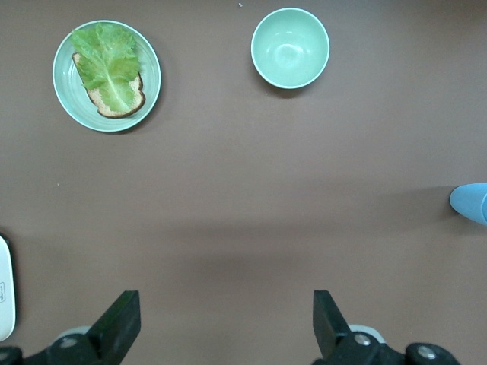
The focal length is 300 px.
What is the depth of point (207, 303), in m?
0.604
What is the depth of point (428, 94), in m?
0.558
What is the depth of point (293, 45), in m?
0.540
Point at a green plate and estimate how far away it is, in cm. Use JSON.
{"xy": [71, 94], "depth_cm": 55.1}
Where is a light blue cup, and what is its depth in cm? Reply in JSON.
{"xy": [467, 198], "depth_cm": 52.8}
